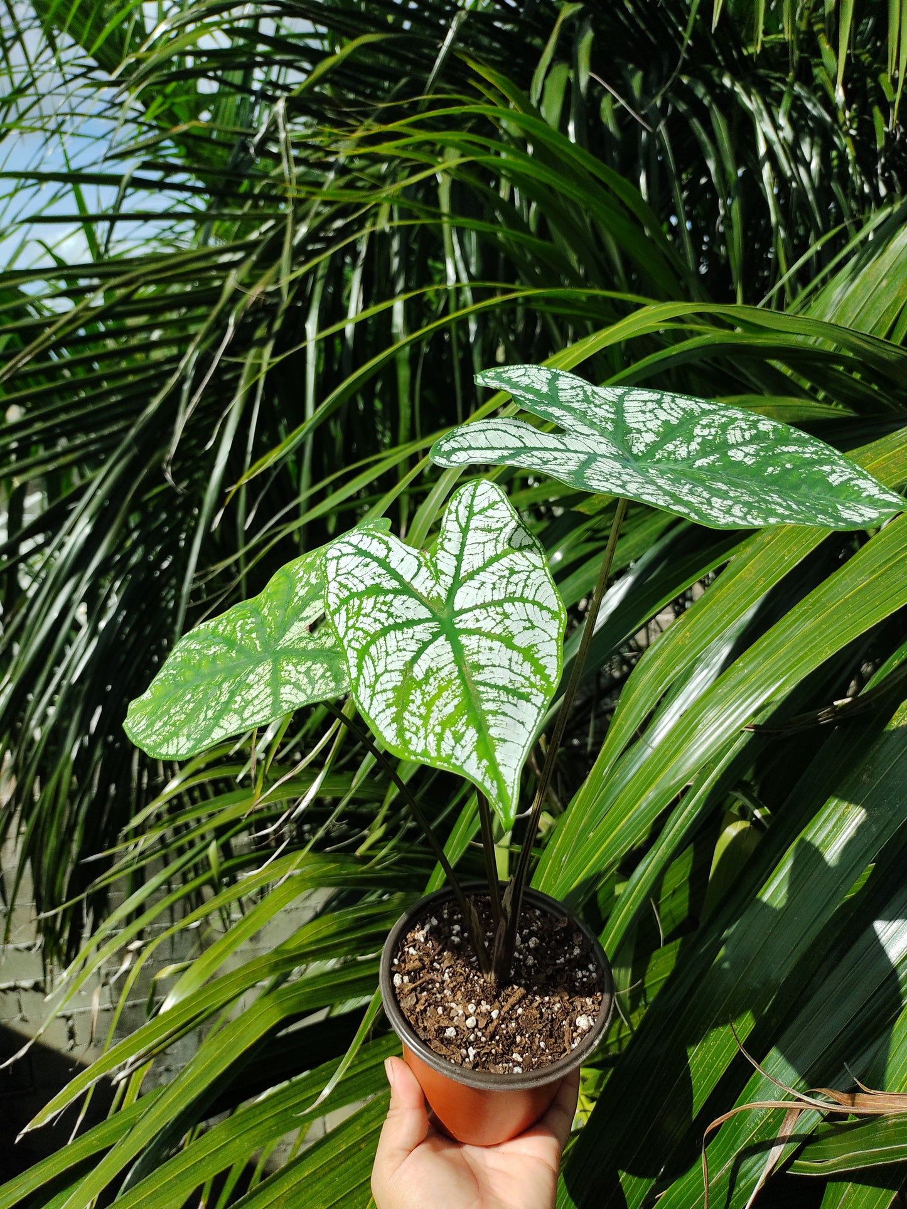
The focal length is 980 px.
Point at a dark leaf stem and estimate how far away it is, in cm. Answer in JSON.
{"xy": [557, 738], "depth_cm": 43.1}
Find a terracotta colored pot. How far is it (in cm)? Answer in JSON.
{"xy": [476, 1088], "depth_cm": 45.3}
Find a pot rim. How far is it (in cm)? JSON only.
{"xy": [490, 1076], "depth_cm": 44.6}
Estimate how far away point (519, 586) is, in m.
0.362
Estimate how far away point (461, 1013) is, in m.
0.480
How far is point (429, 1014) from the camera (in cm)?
48.1
